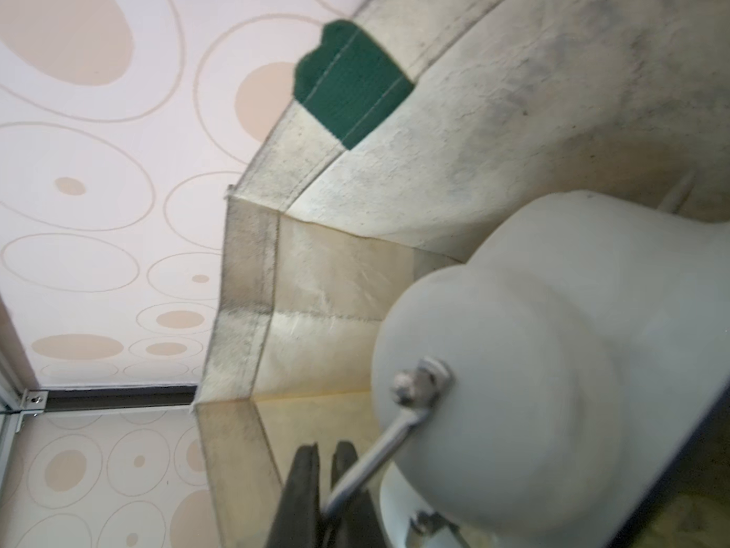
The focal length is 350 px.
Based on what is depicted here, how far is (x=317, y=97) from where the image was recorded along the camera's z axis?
138 mm

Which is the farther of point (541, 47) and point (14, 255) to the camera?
point (14, 255)

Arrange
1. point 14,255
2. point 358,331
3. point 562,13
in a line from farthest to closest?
point 14,255
point 358,331
point 562,13

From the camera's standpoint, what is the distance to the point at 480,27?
0.114 m

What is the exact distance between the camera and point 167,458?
644 mm

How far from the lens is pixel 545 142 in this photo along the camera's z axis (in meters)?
0.155

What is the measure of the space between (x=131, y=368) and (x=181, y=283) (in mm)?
309

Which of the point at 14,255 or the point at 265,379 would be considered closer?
the point at 265,379

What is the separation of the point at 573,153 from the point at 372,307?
0.417 feet

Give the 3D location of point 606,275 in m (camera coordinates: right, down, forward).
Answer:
(0.061, 0.000, 0.099)

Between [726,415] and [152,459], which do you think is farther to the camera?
[152,459]

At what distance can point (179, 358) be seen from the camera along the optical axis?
22.02 inches

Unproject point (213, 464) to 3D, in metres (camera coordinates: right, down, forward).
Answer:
(-0.070, 0.082, 0.158)

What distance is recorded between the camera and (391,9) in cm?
11.0

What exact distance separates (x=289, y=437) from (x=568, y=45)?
7.50 inches

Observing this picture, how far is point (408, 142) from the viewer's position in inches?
6.16

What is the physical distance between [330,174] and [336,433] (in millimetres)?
134

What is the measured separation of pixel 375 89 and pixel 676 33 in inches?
3.44

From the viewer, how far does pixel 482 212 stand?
0.201 meters

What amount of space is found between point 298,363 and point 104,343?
1.327ft

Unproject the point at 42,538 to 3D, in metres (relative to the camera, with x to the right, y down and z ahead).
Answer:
(-0.501, 0.383, 0.504)

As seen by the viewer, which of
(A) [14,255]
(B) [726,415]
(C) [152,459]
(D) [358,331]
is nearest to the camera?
(B) [726,415]

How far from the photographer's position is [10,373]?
0.443 metres
